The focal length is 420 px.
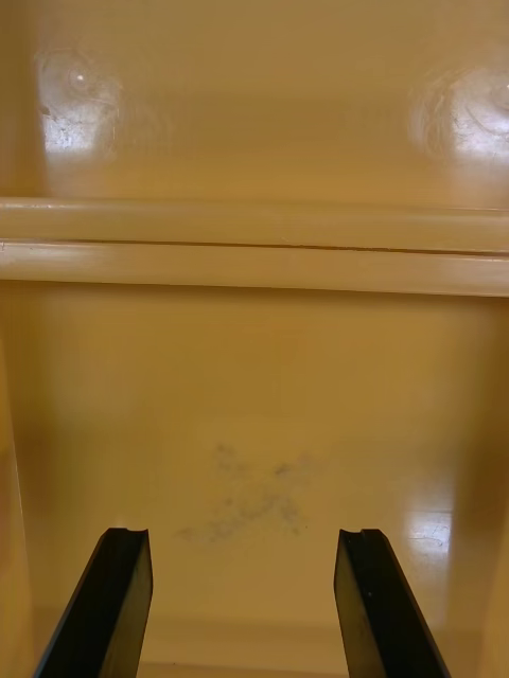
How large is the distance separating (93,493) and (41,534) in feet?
0.157

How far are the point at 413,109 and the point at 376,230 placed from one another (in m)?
0.093

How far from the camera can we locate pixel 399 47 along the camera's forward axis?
194mm

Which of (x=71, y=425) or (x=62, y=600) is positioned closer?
(x=71, y=425)

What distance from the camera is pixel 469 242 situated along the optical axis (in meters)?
0.152

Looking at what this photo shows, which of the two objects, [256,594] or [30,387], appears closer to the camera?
[30,387]

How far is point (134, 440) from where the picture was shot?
246 mm

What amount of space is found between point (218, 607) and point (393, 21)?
34.5 centimetres

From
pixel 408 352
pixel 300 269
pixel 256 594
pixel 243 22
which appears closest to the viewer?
pixel 300 269

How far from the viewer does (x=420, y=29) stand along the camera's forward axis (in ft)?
0.630

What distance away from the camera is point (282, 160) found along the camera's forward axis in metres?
0.207

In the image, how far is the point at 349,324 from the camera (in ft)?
0.741

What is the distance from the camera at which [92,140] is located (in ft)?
0.680

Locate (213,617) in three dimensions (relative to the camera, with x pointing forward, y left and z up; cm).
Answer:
(27.5, 2.1, -18.5)

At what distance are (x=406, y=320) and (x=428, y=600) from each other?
18.7 cm

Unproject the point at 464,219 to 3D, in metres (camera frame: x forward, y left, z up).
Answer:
(0.150, -0.079, 0.043)

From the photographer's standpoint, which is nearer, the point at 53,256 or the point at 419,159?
the point at 53,256

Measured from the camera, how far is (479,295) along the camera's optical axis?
0.157m

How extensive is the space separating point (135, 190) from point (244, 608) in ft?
0.874

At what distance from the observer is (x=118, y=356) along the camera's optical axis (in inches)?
9.23

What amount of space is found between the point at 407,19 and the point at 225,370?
191 mm

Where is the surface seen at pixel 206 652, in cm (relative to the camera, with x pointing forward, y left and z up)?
(28.2, 2.7, -21.4)

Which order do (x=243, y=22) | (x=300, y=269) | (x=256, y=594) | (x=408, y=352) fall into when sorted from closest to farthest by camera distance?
1. (x=300, y=269)
2. (x=243, y=22)
3. (x=408, y=352)
4. (x=256, y=594)
